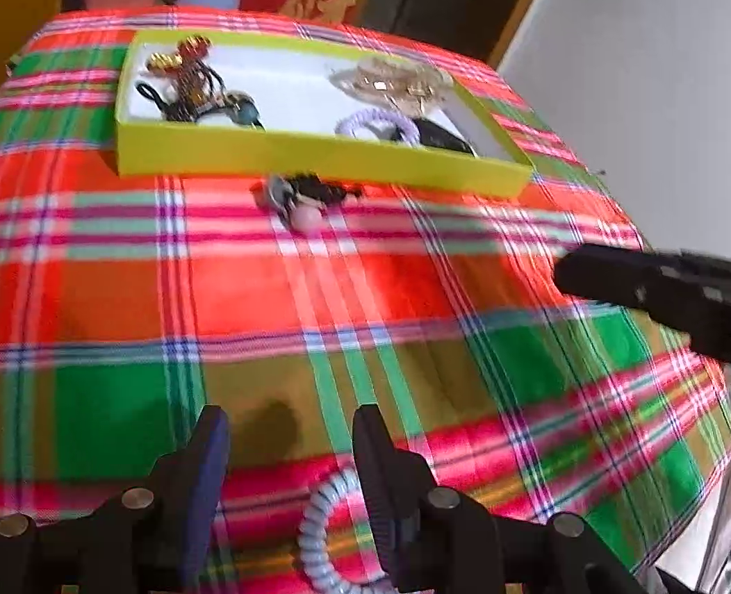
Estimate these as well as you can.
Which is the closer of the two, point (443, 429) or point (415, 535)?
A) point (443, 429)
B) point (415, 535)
B
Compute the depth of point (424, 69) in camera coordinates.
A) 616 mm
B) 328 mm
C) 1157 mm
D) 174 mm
B
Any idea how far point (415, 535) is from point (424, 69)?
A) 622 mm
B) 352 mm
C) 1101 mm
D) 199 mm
B
